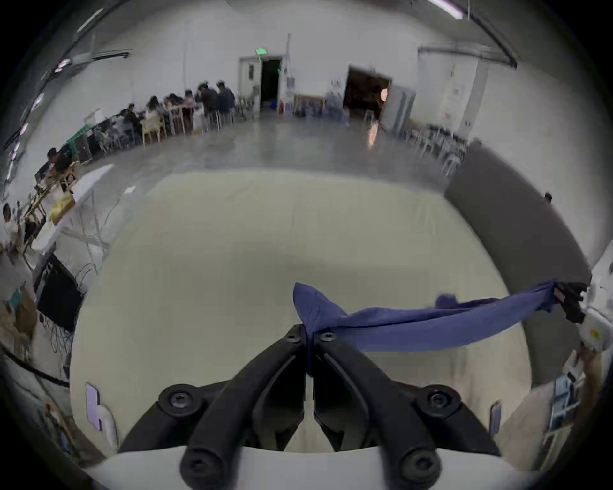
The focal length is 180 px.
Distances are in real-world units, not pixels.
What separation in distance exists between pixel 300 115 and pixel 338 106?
4.114ft

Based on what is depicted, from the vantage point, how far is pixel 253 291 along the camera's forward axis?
0.479 m

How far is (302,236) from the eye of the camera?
63.5 cm

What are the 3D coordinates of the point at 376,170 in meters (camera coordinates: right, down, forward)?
(1.027, -1.116, 2.420)

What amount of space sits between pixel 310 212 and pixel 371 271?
335 mm

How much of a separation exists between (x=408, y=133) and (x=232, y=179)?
6238 mm

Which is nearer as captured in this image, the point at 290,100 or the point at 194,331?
the point at 194,331

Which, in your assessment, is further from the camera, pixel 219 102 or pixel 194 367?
pixel 219 102

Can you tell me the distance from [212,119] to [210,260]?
440.6 cm

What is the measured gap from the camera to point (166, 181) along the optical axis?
0.836 m

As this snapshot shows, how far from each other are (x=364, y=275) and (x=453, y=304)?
0.364 metres

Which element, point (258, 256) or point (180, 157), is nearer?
point (258, 256)

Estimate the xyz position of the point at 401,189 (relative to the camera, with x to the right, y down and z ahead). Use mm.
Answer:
(581, -347, 992)

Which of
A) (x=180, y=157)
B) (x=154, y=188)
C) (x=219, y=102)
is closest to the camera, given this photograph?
(x=154, y=188)

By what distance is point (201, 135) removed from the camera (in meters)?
3.033

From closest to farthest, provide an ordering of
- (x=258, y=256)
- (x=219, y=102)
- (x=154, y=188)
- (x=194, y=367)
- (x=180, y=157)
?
1. (x=194, y=367)
2. (x=258, y=256)
3. (x=154, y=188)
4. (x=180, y=157)
5. (x=219, y=102)

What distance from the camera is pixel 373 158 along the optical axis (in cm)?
280.1

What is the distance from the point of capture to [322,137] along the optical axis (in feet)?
10.648

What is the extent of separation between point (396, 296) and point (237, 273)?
48.9cm

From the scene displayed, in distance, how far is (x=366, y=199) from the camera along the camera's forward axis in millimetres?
848

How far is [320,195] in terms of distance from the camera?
0.824 m

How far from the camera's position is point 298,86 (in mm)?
4303

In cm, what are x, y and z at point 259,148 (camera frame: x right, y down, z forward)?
(-73.2, -151.2, 251.5)
